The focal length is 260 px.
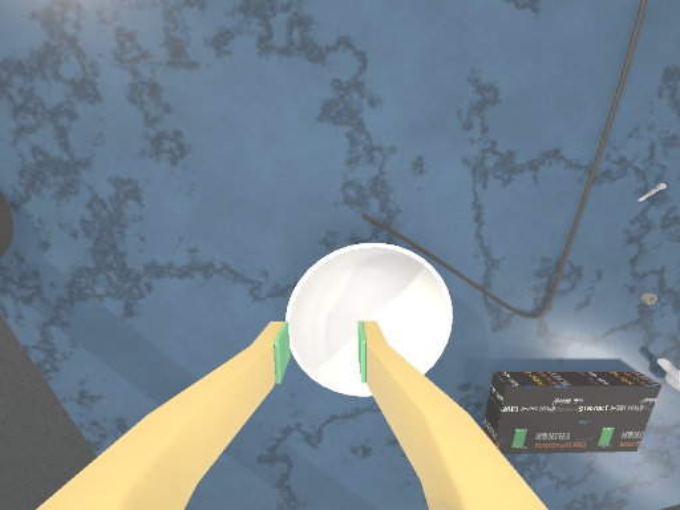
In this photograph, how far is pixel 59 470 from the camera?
1.112m

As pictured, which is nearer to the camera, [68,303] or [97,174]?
[97,174]

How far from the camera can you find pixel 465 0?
0.609ft

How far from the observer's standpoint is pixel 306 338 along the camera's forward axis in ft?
0.697

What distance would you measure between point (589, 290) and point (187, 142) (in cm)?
37.4

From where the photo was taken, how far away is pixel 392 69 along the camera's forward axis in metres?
0.194

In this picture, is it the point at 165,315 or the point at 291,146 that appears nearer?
the point at 291,146

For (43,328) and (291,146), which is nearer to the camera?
(291,146)

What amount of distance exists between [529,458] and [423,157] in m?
0.349

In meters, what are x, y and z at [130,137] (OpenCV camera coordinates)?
(-0.158, -0.089, 0.195)

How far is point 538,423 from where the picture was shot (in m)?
0.252

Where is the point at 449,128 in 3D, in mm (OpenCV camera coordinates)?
(87, -100, 205)

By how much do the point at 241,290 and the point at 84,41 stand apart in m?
0.206

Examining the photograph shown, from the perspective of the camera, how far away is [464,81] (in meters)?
0.198

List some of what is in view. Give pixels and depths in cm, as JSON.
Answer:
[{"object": "bolt", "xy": [659, 187], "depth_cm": 22.2}, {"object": "box", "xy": [569, 411], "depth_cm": 25.1}, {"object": "bowl", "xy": [360, 296], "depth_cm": 23.0}, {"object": "nut", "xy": [648, 298], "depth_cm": 24.4}]

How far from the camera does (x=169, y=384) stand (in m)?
0.245

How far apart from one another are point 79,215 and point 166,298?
0.091m

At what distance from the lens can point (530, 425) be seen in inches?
9.95
